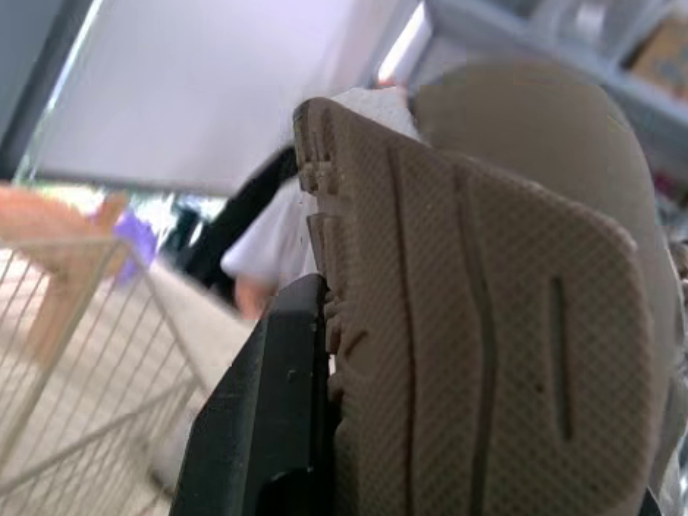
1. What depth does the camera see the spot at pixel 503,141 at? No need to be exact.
7 cm
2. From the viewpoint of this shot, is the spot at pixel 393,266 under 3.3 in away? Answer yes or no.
yes
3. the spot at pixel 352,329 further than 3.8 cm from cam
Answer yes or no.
yes
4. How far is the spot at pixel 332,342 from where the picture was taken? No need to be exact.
7 cm
